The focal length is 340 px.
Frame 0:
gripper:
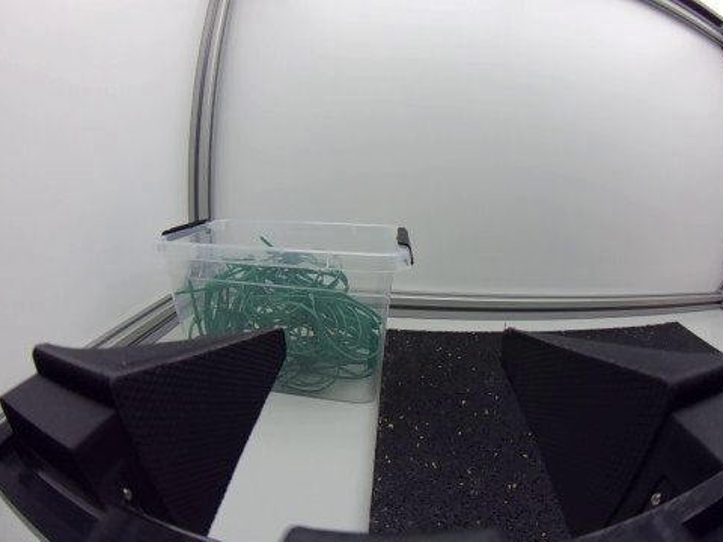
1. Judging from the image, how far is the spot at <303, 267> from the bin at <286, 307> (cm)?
5.3
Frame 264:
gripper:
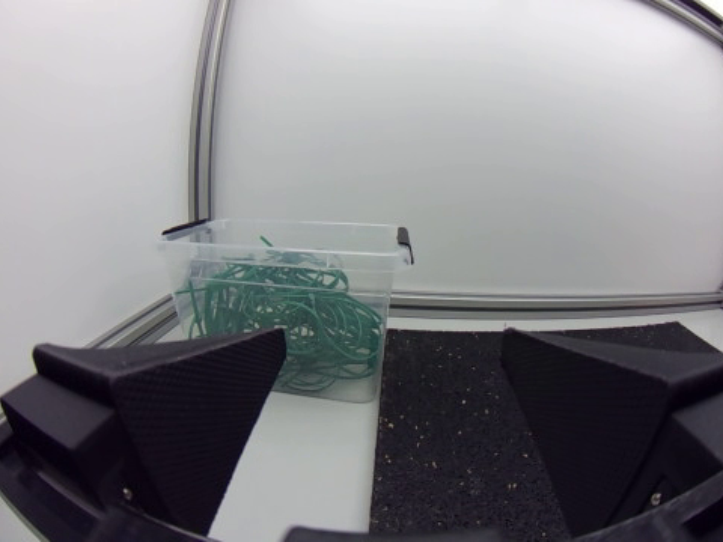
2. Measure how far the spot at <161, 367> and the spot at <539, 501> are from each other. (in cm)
28.2
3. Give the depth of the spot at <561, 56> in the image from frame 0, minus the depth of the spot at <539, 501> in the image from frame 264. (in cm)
28.4
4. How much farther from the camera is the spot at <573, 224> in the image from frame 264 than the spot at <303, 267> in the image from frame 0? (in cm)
27.5
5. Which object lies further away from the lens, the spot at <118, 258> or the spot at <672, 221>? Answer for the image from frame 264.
spot at <672, 221>
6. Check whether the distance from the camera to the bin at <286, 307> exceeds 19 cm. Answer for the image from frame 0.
yes
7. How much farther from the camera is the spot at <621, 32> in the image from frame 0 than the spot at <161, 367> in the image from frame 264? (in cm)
38.2
